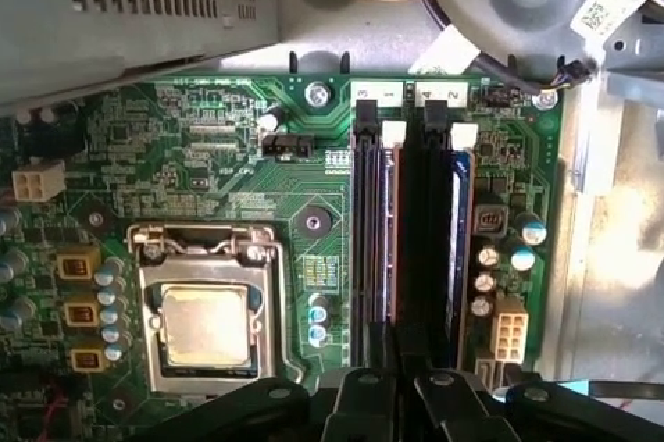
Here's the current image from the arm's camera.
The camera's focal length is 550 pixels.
Could you tell me the width of the shiny square processor located at (206, 318) in m? Leave out the unit. 0.030
Estimate depth: the shiny square processor located at (206, 318). [m] Leave out the unit. 0.192
How far does the green motherboard located at (191, 166) lie from the point of view of this shot in m? Leave out the unit. 0.183
